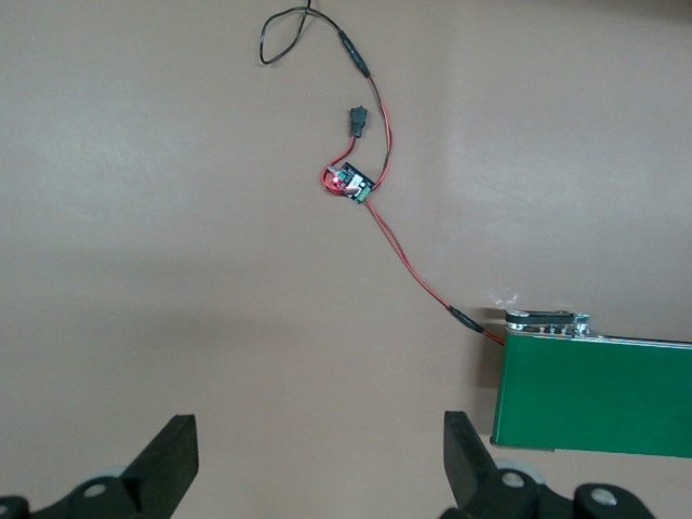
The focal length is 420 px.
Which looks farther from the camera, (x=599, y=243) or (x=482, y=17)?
(x=599, y=243)

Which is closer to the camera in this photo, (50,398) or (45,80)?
(45,80)

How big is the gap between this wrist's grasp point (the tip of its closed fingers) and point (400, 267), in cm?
42.9

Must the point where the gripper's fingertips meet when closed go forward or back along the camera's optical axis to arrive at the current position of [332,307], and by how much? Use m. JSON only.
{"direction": "forward", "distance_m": 0.422}

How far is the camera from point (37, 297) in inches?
22.62

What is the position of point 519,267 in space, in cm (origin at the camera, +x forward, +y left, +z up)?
(58.5, -23.8, -0.5)

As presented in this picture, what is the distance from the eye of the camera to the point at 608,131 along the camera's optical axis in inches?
22.21

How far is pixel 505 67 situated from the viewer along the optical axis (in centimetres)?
55.2

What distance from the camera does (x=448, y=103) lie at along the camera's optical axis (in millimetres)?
556

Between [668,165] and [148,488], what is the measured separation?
27.63 inches

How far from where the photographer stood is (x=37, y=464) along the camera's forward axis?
1.980ft

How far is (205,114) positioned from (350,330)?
0.35 metres

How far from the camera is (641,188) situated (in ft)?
1.88

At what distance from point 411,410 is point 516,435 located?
143 millimetres

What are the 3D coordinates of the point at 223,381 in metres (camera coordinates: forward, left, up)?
(0.595, 0.180, -0.167)

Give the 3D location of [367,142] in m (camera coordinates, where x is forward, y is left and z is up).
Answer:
(0.560, -0.024, 0.163)

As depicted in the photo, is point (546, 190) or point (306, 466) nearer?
point (546, 190)

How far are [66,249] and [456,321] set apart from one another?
0.55 meters

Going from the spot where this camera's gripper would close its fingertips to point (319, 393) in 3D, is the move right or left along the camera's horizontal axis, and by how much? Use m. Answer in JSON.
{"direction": "left", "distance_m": 0.033}

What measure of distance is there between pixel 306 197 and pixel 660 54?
507mm

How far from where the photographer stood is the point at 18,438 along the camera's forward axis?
59.8 centimetres

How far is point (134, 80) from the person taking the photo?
54.4 centimetres

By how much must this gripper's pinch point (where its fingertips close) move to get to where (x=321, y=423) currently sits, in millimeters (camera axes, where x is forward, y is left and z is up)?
(442, 30, -168)

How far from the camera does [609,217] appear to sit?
57.8cm

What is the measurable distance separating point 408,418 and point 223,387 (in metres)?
0.27
